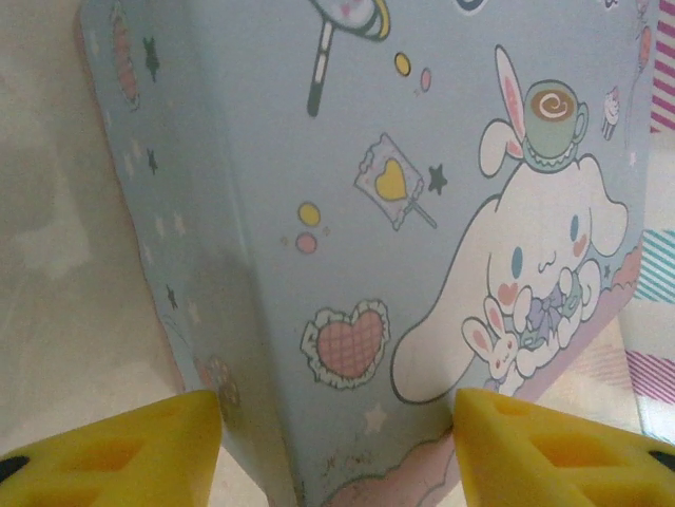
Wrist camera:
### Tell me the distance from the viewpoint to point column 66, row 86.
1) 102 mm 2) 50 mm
1) 102 mm

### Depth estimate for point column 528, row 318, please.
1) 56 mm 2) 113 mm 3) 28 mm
2) 113 mm

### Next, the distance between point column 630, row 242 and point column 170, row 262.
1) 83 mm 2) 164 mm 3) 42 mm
2) 164 mm

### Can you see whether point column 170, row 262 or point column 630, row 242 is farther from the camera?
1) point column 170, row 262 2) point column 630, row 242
2) point column 630, row 242

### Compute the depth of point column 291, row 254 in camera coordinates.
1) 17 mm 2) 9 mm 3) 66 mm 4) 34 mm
3) 66 mm

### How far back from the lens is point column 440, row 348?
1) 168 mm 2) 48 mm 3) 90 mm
3) 90 mm

